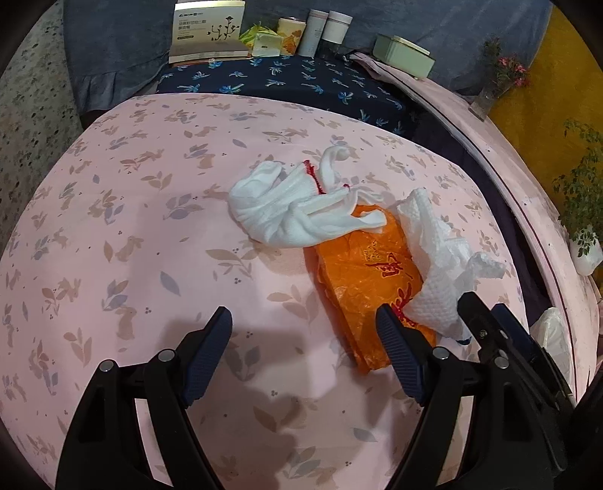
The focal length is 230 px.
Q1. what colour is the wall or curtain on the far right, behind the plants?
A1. mustard yellow

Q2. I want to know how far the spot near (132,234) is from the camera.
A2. 143mm

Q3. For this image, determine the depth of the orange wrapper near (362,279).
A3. 140mm

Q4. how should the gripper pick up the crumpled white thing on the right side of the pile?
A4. pinch it gently by a loose edge and lift slowly so it doesn't tear or drag the other things along.

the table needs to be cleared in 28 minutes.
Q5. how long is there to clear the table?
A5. 28 minutes

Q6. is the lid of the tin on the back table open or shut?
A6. the lid looks shut.

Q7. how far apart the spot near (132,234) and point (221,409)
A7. 139mm

